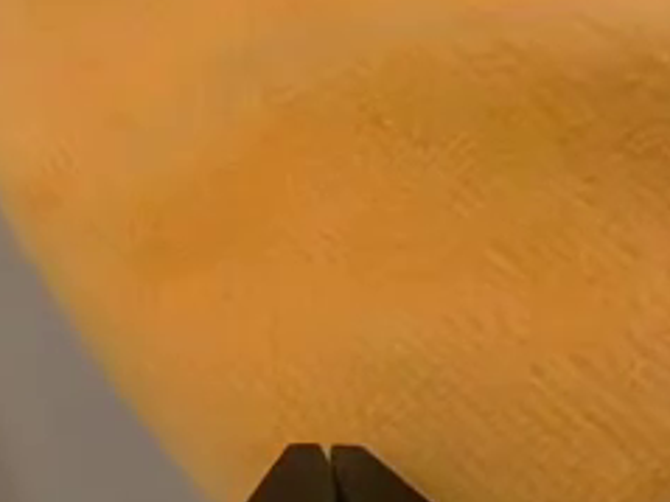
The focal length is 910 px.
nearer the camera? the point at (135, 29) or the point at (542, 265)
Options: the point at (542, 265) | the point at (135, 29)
the point at (542, 265)
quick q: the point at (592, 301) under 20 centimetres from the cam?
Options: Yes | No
Yes
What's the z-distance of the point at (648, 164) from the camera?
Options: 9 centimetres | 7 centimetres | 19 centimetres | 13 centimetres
13 centimetres
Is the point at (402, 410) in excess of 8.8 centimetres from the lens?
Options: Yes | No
Yes
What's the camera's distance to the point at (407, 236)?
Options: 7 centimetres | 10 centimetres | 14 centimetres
14 centimetres
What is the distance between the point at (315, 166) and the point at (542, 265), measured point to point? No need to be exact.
4 centimetres
